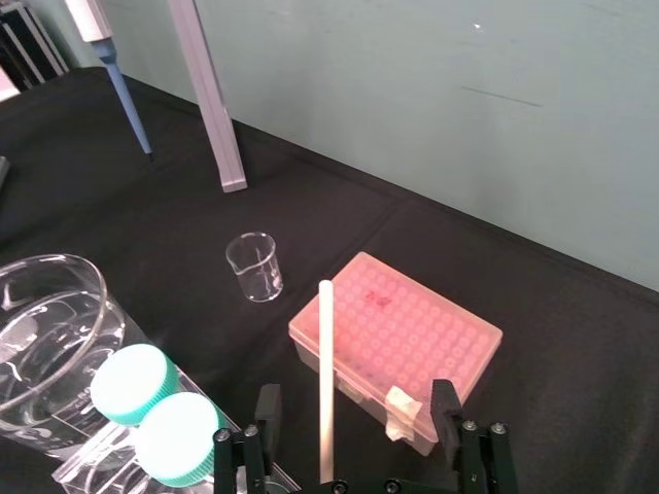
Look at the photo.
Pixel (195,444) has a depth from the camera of 6 inches.
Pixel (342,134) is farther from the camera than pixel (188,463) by 27 inches.
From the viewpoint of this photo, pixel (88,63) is 53 inches away.
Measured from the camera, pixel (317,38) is 28 inches away.
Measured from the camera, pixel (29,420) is 8 inches away.
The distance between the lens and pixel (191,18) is 14 inches.
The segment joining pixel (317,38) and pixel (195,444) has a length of 28 inches.
